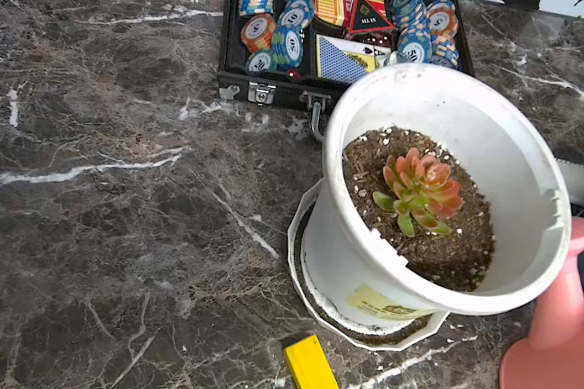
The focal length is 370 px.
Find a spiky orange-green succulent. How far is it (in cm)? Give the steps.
Position in the image: (428, 200)
Endpoints: (385, 179), (456, 211)
Size in pixels = √((456 − 385)² + (211 − 179)²) = 78 px
Actual size ≈ 5.2 cm
Depth = focal length × actual size / size in pixels = 370 × 5.2 / 78 = 24.7 cm
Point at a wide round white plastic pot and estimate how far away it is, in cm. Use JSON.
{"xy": [428, 99], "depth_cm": 27.6}
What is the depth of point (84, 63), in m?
0.369
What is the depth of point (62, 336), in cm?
28.0
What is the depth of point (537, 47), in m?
0.537
